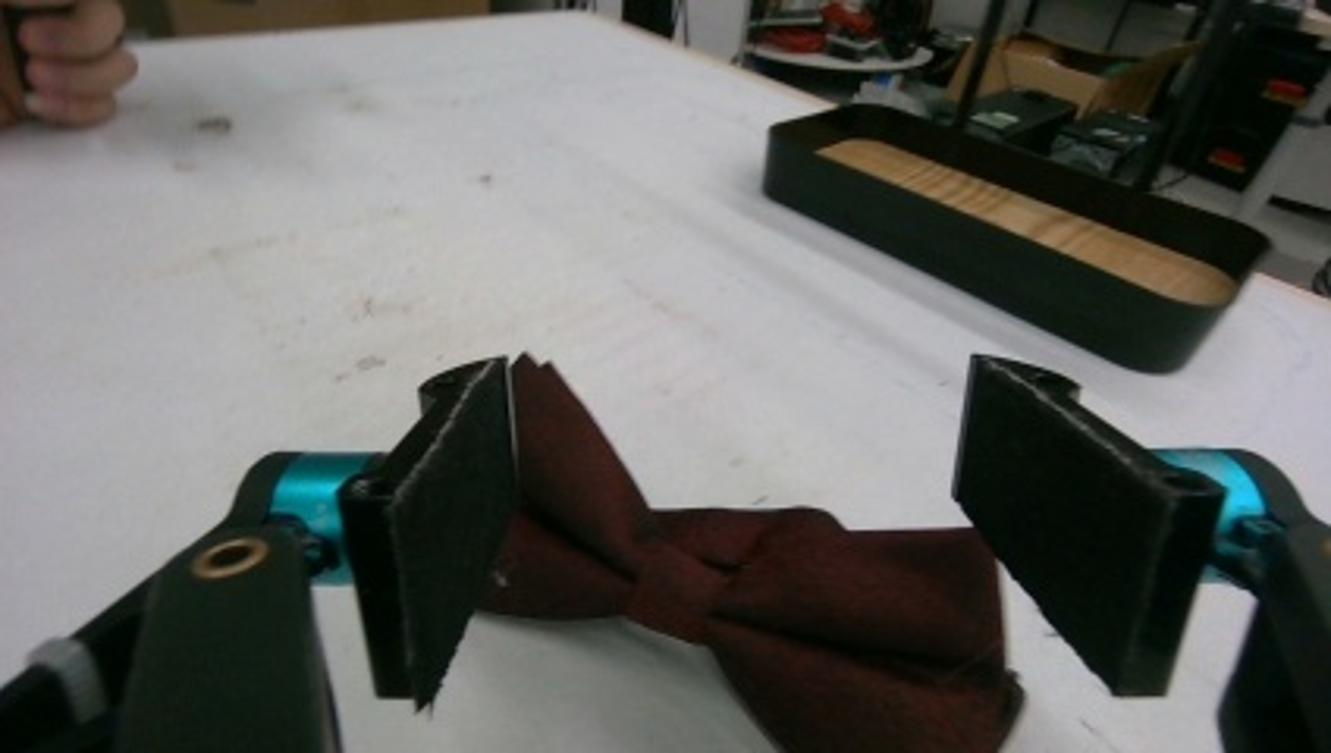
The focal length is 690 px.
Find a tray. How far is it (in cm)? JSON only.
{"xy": [1172, 265], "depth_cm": 29.0}
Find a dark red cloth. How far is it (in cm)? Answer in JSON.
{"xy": [842, 619], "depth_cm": 12.4}
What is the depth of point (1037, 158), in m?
0.33
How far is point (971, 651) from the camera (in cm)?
12.3
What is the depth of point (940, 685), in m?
0.12
